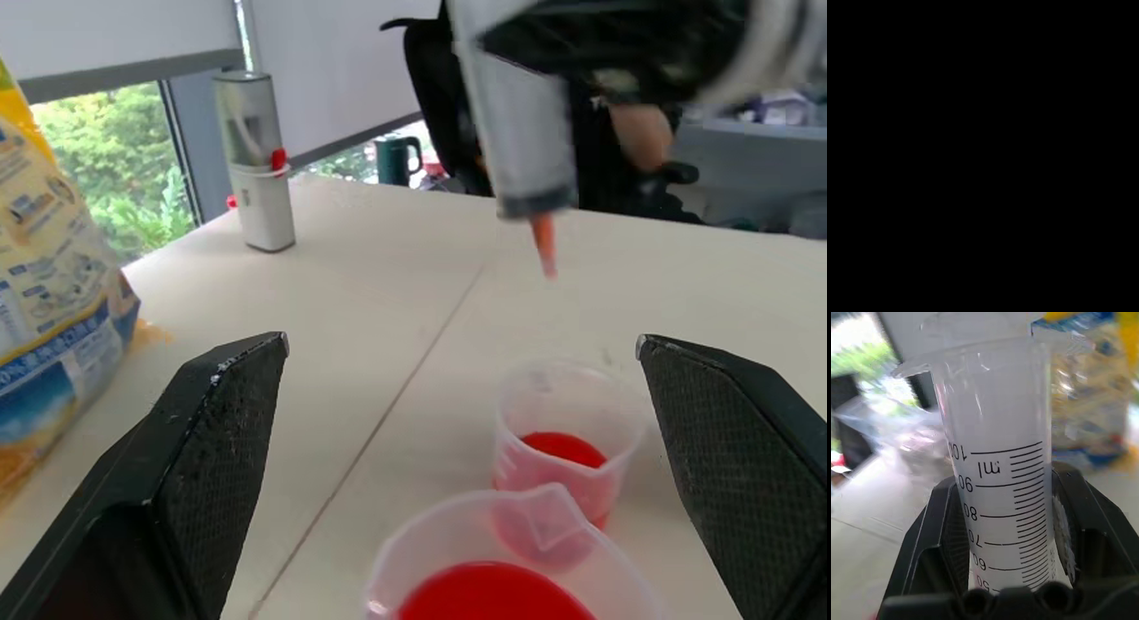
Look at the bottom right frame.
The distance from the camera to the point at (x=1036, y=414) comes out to 3 inches.
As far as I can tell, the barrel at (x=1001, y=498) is 3 inches from the camera.
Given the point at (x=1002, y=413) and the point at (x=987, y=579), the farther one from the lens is the point at (x=987, y=579).
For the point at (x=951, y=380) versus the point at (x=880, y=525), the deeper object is the point at (x=880, y=525).
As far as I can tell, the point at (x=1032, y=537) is 3 inches from the camera.
